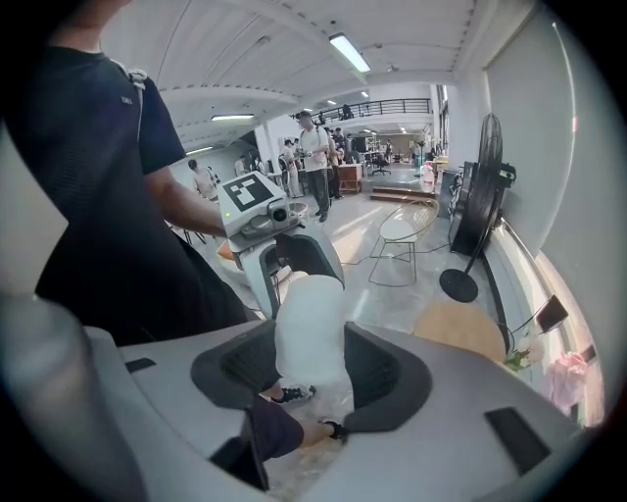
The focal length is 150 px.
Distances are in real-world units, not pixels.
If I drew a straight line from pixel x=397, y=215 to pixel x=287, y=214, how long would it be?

Approximately 2.85 m.

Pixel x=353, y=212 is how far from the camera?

Somewhere near 2.83 m.

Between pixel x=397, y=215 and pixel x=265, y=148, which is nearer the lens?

Pixel x=397, y=215 is in front.

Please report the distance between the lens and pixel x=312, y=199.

The camera is 3.96 m from pixel x=312, y=199.

